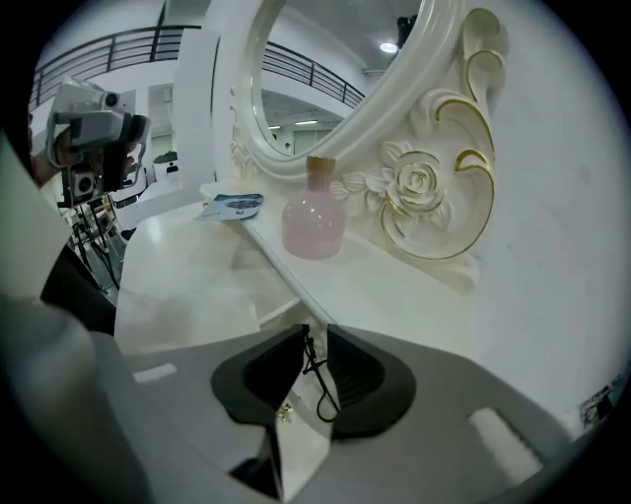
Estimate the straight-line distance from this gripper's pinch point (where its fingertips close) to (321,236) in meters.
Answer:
0.088

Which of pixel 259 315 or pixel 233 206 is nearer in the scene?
pixel 259 315

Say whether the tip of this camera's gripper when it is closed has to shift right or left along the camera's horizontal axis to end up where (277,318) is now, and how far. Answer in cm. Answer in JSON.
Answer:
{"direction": "left", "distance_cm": 3.0}

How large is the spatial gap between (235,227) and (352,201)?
0.319 metres

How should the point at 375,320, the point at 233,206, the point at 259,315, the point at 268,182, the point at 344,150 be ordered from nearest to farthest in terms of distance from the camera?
the point at 375,320 < the point at 344,150 < the point at 259,315 < the point at 233,206 < the point at 268,182

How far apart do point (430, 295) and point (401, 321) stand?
60mm

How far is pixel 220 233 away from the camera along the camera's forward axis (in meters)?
0.345

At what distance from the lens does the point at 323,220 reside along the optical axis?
152mm

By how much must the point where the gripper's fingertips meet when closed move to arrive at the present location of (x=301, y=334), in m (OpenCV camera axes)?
(-0.003, 0.003, -0.013)

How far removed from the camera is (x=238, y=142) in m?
0.357

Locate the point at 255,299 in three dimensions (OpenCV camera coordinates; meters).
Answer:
(-0.094, 0.073, 0.216)

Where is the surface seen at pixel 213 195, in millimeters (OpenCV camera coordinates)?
(-278, -155, 339)

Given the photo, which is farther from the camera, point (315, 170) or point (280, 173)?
point (280, 173)

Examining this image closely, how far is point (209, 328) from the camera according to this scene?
0.554ft

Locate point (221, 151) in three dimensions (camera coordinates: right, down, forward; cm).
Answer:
(-54.0, -57.9, 66.1)

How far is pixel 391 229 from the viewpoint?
0.576ft

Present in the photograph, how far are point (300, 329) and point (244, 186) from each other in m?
0.432

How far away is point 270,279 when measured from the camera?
0.251m

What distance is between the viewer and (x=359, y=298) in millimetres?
132

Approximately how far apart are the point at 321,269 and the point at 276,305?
10.6cm

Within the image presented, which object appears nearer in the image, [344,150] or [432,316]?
[432,316]

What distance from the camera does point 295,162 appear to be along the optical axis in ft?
0.775

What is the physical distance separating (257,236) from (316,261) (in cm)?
9.3

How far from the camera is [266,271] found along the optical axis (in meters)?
0.264

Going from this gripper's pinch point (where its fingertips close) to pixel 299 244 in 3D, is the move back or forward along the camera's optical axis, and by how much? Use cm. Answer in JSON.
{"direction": "forward", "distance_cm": 6.0}

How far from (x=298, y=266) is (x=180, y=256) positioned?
303mm

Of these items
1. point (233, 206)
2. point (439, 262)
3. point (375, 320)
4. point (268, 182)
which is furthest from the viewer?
point (268, 182)
